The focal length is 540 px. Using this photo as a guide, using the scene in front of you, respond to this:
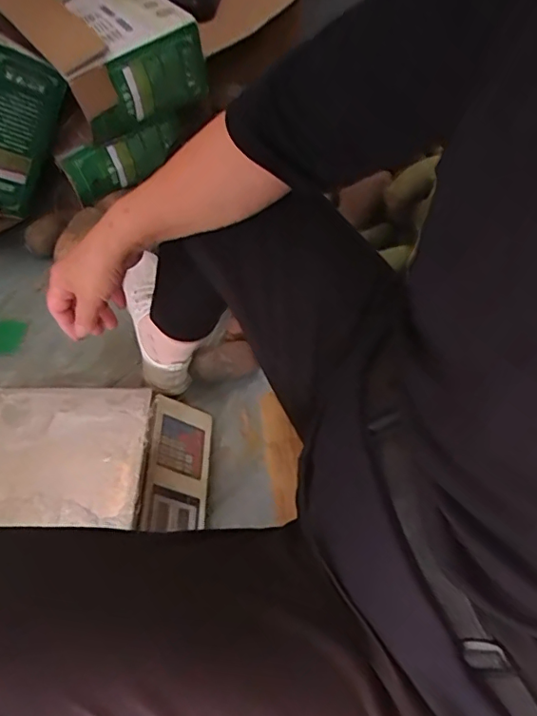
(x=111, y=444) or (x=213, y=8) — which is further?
(x=213, y=8)

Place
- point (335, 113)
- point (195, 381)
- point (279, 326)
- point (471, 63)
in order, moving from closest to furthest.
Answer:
point (471, 63)
point (335, 113)
point (279, 326)
point (195, 381)

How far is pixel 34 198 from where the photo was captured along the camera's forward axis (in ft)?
3.357

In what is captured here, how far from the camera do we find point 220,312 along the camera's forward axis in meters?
0.717

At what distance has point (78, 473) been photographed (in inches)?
26.69

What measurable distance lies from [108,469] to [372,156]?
493mm

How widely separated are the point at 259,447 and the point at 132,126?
2.160 ft

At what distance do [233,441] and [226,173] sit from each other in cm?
47.8

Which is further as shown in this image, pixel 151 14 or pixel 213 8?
pixel 213 8

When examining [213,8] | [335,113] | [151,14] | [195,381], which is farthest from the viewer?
[213,8]

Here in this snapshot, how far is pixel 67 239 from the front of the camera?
3.277 feet

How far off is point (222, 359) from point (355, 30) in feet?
1.838

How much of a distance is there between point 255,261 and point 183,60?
69.6 centimetres

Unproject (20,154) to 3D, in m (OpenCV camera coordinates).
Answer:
(-0.438, -0.359, 0.946)

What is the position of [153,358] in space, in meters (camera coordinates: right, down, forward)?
(-0.172, 0.000, 0.806)

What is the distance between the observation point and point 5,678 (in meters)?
0.286

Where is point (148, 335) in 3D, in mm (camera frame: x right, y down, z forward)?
(-178, -34, 801)

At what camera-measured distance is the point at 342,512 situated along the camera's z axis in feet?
1.207

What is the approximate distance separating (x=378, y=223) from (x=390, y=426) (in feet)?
0.472

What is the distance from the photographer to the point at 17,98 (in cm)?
90.5

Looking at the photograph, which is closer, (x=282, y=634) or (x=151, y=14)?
(x=282, y=634)

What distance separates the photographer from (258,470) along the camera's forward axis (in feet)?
2.669

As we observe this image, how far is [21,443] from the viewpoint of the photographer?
0.707 m
